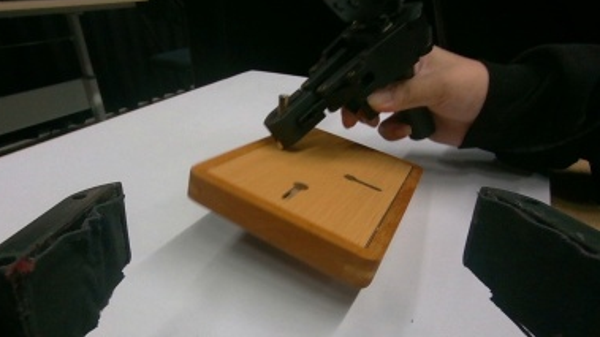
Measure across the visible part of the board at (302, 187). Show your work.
Actual size ≈ 11.9 cm
Edge pixels: (228, 153), (395, 231)
Apparent size = √((395 - 228)² + (231 - 153)²) = 184 px
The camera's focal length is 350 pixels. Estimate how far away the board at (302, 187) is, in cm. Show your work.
Distance from the camera = focal length · actual size / apparent size = 350 · 11.9 / 184 = 22.6 cm
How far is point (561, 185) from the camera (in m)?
0.309
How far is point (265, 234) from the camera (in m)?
0.190
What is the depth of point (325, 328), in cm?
18.4
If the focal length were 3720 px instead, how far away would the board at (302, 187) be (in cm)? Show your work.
Distance from the camera = focal length · actual size / apparent size = 3720 · 11.9 / 184 = 240.6 cm
